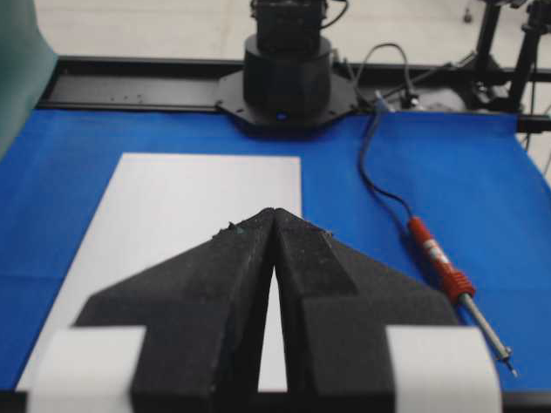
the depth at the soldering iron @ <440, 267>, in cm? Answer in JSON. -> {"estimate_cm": 45.9}
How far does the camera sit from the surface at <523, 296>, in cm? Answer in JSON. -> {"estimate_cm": 46.0}
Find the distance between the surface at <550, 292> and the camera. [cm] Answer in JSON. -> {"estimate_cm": 46.4}
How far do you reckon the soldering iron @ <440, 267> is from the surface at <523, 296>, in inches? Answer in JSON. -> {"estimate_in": 2.9}
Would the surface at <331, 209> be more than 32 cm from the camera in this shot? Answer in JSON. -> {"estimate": true}
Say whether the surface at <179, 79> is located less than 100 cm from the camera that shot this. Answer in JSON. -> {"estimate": true}
